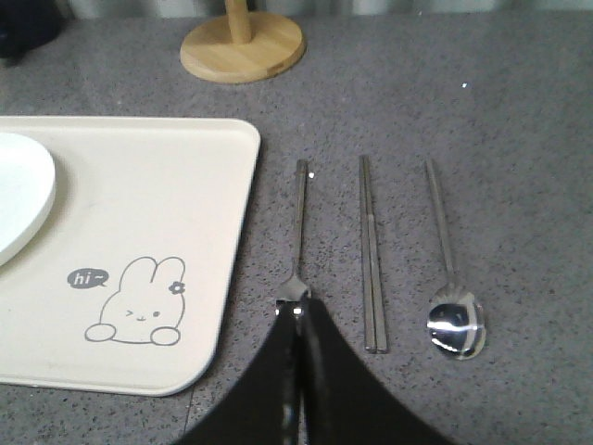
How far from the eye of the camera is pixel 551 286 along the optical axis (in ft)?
1.056

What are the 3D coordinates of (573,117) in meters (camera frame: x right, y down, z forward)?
(0.264, -0.089, 0.435)

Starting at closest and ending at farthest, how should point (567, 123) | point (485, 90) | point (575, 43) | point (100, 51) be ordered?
point (567, 123)
point (485, 90)
point (575, 43)
point (100, 51)

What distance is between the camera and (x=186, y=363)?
29.6 cm

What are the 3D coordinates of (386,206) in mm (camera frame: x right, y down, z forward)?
(77, -5, 379)

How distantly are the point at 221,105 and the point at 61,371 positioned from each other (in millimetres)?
292

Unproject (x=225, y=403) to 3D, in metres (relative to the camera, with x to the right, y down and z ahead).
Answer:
(-0.011, 0.030, 0.072)

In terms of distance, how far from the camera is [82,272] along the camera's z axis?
1.157 ft

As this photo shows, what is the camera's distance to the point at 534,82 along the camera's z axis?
0.474 metres

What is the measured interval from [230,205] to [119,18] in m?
0.397

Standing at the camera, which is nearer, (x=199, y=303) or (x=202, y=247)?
(x=199, y=303)

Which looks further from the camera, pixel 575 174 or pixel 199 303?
pixel 575 174

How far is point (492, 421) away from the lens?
26.8 centimetres

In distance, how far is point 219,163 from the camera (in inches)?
16.61

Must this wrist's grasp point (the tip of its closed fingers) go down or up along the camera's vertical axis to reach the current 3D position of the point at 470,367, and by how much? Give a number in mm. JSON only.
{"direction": "down", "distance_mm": 66}

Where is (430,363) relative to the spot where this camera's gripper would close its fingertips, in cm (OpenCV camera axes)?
(8.4, 6.5, 17.5)

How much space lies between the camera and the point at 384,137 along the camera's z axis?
1.421ft

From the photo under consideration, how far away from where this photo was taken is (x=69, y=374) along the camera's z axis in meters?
0.301

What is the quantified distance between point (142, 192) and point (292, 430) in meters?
0.366

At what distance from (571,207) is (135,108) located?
421 millimetres

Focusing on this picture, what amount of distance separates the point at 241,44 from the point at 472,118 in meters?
0.271

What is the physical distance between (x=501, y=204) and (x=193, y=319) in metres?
0.257

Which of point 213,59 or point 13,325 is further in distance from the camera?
point 213,59

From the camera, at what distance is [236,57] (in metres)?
0.520

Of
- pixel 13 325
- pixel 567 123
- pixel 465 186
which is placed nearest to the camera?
pixel 13 325

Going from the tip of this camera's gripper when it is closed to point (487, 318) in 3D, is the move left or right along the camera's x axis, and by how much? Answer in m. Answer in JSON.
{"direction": "right", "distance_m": 0.128}

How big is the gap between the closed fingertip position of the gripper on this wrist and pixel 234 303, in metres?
0.219
